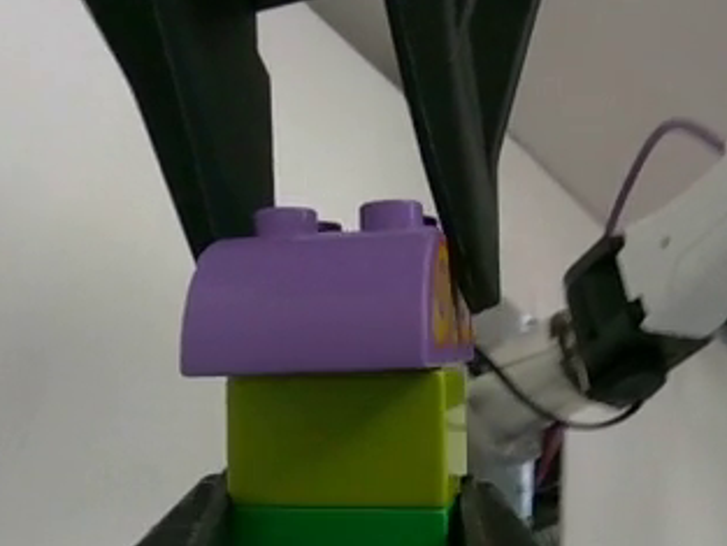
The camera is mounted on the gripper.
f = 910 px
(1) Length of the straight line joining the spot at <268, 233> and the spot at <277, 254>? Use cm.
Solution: The straight-line distance between the spot at <268, 233> and the spot at <277, 254> is 0.9 centimetres.
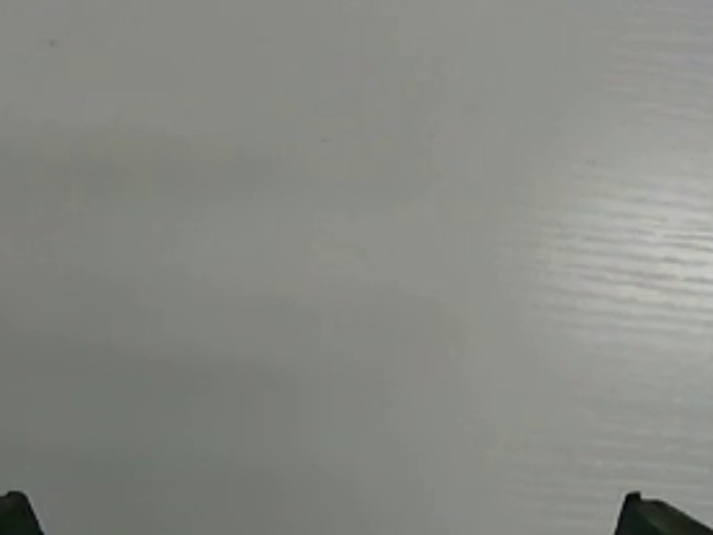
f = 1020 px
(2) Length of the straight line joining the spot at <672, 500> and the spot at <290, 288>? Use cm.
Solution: The straight-line distance between the spot at <672, 500> and the spot at <290, 288> is 13.0 centimetres.
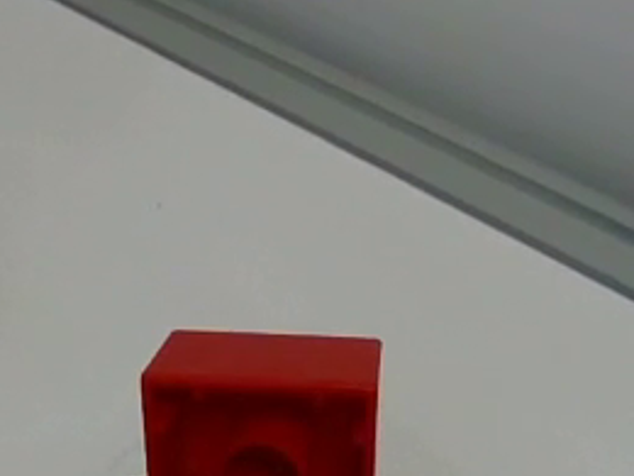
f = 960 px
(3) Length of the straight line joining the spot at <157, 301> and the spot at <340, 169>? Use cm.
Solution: The straight-line distance between the spot at <157, 301> and the spot at <340, 169> is 10.7 centimetres.
